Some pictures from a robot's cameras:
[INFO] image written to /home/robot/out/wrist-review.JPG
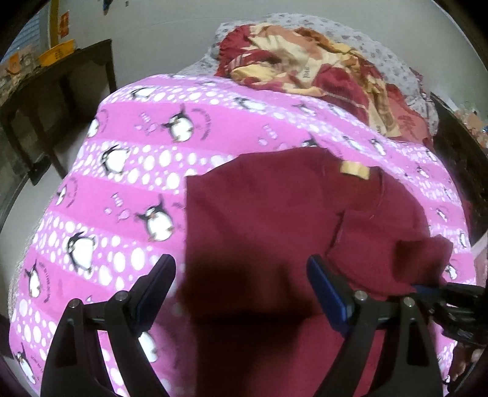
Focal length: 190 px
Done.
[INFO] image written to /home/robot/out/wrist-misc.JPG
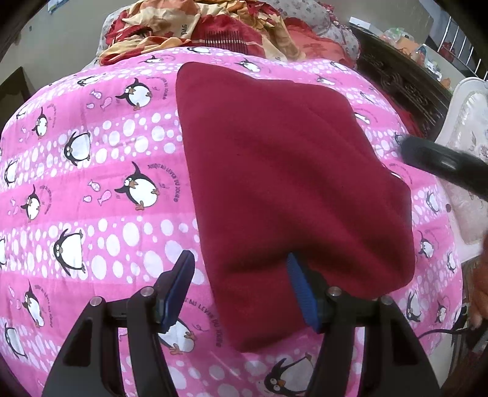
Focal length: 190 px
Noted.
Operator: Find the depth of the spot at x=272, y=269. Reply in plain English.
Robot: Roughly 13.0 cm from the viewpoint.
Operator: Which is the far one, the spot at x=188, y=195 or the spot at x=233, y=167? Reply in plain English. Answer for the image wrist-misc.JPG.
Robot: The spot at x=188, y=195 lies farther out.
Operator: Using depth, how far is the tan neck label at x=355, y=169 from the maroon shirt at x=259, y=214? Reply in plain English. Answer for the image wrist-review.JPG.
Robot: ~14.8 cm
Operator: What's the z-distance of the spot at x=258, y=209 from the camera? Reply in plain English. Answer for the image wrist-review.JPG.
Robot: Roughly 21.2 cm from the viewpoint.
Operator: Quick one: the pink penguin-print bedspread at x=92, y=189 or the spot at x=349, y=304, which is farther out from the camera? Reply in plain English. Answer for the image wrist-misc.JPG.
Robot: It's the pink penguin-print bedspread at x=92, y=189.
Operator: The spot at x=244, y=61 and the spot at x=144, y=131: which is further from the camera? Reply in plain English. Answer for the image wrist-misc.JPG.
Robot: It would be the spot at x=244, y=61.
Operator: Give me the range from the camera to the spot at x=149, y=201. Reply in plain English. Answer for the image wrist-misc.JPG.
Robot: Approximately 17.5 cm.
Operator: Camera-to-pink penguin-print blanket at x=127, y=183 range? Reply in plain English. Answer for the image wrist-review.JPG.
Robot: 22.3 cm from the camera.
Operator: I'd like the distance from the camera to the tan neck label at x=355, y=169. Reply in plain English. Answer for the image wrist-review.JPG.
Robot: It's about 21.8 cm away.
